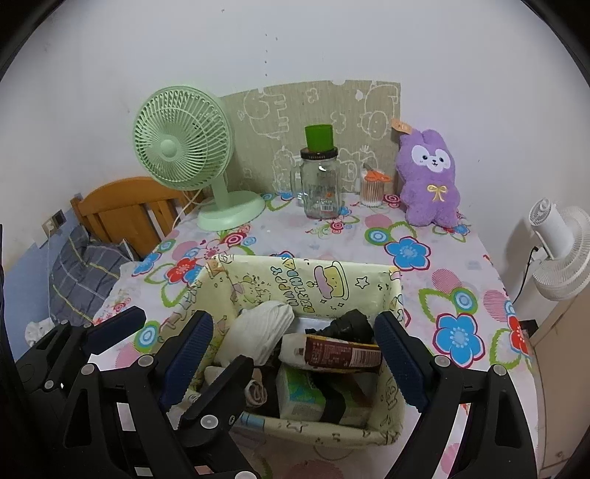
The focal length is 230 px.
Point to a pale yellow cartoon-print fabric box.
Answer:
[313,280]

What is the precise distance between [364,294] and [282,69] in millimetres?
499

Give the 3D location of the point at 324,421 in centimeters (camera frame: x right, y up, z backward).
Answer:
(2.3, -12.4, -13.1)

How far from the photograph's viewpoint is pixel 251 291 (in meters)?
0.257

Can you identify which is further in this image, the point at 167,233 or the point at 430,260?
the point at 167,233

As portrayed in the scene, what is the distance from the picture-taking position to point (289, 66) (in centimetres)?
38.4

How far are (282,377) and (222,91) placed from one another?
601 mm

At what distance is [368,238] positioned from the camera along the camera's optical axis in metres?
0.395

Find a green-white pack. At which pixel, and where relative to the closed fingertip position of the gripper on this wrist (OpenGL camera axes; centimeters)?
(300,394), offset (0.4, -6.4, -1.0)

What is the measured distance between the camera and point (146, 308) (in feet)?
1.045

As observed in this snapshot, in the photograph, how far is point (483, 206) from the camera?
0.463m

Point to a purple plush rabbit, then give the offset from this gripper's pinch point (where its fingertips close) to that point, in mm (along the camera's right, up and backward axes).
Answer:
(429,179), offset (263, 177, -239)

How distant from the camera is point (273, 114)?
47.1 cm

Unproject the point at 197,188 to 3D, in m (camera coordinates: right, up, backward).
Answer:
(-0.196, 0.131, -0.421)

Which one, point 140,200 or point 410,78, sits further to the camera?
point 140,200

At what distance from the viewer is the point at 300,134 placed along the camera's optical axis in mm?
491

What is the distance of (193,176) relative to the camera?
0.375 metres

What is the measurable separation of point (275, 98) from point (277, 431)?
57.9 centimetres

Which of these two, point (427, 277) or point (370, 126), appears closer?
point (427, 277)

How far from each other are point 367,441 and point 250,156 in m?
0.605
